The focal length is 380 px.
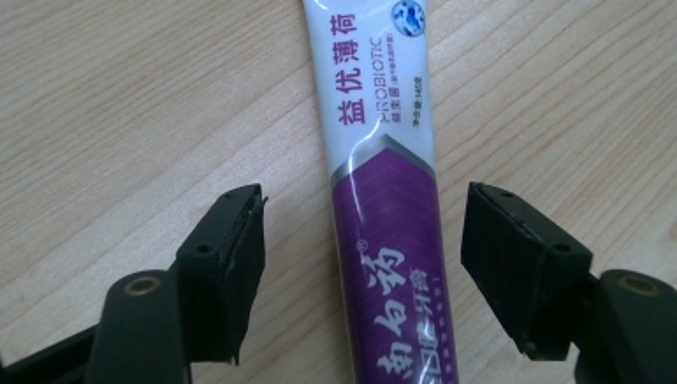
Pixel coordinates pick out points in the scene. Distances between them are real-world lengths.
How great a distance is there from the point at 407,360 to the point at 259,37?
116 mm

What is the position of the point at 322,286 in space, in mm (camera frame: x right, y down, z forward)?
(-6, 32, 131)

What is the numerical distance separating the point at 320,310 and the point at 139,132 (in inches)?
3.42

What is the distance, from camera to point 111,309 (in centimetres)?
5.9

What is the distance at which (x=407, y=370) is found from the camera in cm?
10.7

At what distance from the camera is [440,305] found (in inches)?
4.49

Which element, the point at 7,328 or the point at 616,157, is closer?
the point at 7,328

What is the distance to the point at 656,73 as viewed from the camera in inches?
5.82

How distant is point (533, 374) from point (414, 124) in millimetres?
97

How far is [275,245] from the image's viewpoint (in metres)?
0.130

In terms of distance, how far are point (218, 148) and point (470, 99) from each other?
3.61 inches

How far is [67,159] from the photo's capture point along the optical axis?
12.5 centimetres

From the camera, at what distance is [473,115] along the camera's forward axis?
14.0cm

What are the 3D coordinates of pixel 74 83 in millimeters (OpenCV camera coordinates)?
(-91, -37, 127)

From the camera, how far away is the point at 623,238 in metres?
0.142

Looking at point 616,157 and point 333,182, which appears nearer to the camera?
point 333,182

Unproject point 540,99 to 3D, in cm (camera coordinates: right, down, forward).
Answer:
(7.5, -3.4, 14.3)

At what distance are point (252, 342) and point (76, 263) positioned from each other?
64 millimetres

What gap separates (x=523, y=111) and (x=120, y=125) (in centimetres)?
14.3

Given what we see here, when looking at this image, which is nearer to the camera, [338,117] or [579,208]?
[338,117]

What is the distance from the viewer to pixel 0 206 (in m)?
0.122
